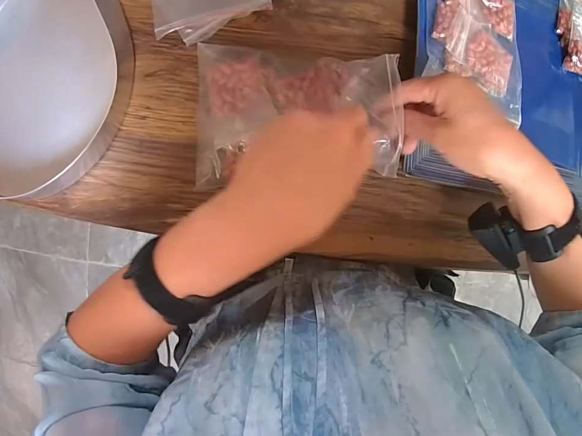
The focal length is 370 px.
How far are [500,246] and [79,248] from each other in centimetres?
111.8

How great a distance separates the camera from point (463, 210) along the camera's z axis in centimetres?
36.3

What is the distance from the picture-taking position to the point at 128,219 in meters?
0.327

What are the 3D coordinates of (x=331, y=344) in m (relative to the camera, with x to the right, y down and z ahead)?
(0.027, 0.085, 0.240)

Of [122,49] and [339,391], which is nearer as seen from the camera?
[339,391]

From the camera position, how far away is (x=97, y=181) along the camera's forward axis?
325 millimetres

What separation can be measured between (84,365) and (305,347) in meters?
0.169

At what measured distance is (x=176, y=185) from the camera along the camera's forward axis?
1.093 ft

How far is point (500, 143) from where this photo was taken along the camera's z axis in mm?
229

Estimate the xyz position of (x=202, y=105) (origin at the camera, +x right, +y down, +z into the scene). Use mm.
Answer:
(-80, -100, 319)

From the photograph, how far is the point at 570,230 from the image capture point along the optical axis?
0.238 metres

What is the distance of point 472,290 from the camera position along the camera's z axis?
46.76 inches

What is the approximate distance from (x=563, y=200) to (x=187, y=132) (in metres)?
0.330

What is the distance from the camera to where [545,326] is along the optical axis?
0.980 ft

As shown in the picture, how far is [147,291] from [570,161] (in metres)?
0.489

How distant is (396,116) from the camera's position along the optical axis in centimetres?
27.7

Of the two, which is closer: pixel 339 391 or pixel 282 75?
pixel 339 391

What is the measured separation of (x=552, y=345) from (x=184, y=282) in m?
0.317

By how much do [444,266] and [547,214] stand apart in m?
0.157

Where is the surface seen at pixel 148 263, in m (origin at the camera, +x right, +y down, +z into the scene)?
(-0.093, 0.031, 0.230)

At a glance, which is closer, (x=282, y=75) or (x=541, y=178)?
(x=541, y=178)
